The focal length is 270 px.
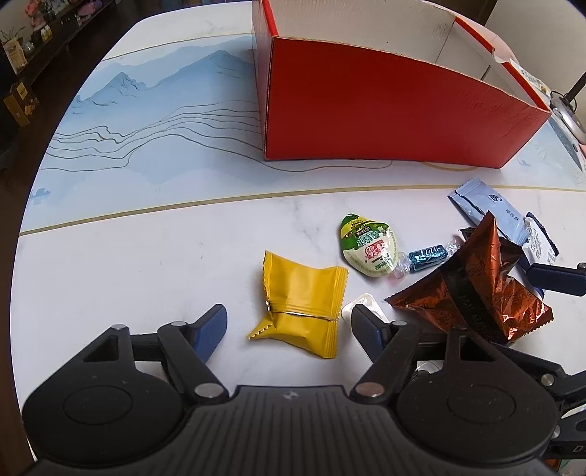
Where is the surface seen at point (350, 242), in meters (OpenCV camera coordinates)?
(0.041, -0.001, 0.183)

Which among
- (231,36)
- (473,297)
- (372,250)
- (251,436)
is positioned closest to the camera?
(251,436)

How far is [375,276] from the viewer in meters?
0.177

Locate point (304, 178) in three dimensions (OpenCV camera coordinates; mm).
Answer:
(12, -52, 211)

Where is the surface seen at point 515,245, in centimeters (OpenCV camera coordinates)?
(16.1, 0.1, 14.7)

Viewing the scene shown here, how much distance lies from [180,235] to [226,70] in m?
0.209

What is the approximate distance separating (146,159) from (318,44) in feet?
0.551

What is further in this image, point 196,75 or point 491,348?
point 196,75

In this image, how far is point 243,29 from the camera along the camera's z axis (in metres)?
0.314

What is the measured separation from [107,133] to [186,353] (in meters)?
0.251

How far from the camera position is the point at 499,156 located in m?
0.226

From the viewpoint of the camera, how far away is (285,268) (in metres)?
0.156

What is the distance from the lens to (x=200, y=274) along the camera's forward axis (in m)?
0.174

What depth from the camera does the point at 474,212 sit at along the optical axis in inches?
8.10

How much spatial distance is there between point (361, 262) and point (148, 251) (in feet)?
0.485

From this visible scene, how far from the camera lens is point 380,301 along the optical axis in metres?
0.178

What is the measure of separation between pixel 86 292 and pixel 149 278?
0.055 meters

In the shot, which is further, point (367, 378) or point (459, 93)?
point (459, 93)

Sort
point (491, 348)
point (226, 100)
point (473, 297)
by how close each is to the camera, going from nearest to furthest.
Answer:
point (491, 348) < point (473, 297) < point (226, 100)

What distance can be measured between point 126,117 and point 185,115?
0.069 m

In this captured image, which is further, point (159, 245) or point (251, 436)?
point (159, 245)

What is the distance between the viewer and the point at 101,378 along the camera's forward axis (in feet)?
0.178

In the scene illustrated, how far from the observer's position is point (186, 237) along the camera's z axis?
0.599 ft
